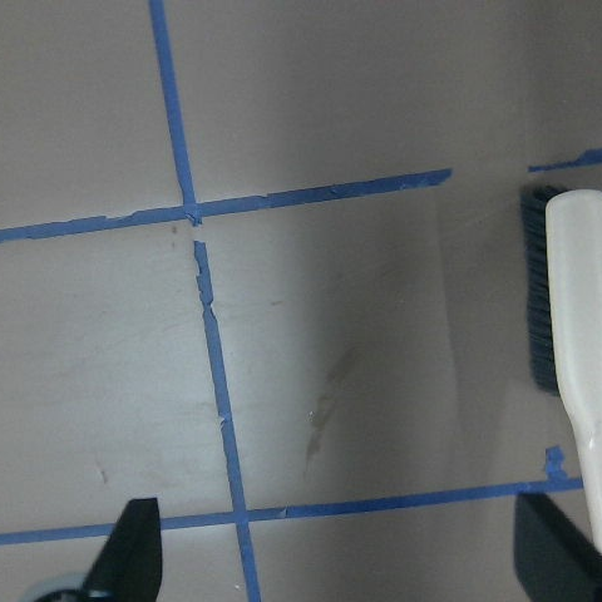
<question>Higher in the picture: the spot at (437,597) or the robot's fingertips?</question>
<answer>the robot's fingertips</answer>
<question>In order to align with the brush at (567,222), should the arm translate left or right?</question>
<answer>right</answer>
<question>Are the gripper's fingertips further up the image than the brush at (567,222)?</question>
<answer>no</answer>
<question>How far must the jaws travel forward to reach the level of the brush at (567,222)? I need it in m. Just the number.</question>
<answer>0.205</answer>
